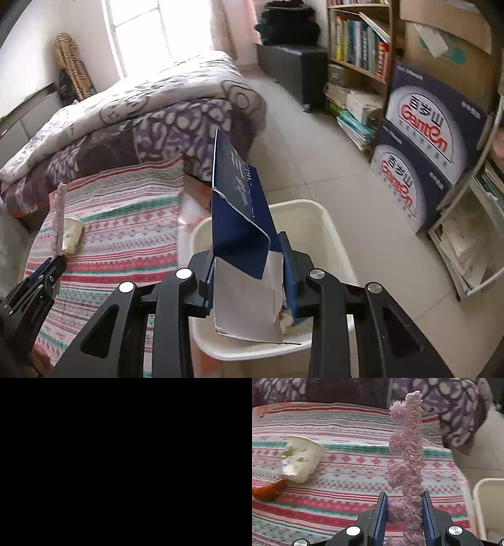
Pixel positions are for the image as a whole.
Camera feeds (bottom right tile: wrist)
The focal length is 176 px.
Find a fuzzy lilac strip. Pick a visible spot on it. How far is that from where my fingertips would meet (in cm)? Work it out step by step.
Where the fingertips would meet: pixel (404, 500), depth: about 13.1 cm
Fuzzy lilac strip: pixel (406, 443), depth: about 13.8 cm
Ahead = object depth - fingertip depth = 13.8 - 13.1 = 0.7 cm
Right of the fingertips: about 0.2 cm
Down from the fingertips: about -4.4 cm
Total distance = sqrt(ahead^2 + right^2 + down^2) = sqrt(0.7^2 + 0.2^2 + (-4.4)^2) = 4.5 cm
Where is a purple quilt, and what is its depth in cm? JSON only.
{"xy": [357, 381], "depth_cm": 45.3}
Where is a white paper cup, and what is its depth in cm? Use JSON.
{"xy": [301, 459], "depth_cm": 26.6}
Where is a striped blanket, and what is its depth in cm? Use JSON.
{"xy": [351, 511], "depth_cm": 24.7}
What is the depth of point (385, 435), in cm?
38.1
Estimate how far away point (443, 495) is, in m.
0.281
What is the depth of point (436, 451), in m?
0.348
